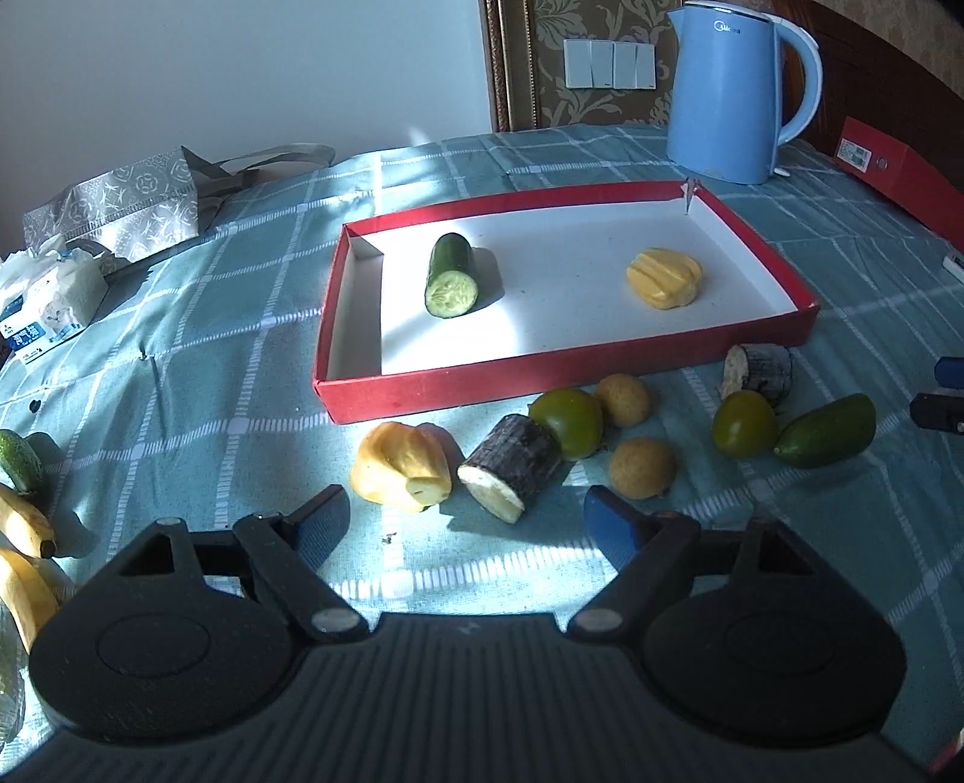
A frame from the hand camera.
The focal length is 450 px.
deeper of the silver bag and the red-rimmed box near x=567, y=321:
the silver bag
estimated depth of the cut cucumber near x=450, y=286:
0.274 m
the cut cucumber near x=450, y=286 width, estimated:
0.029 m
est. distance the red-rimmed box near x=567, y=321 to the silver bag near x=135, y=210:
0.519 m
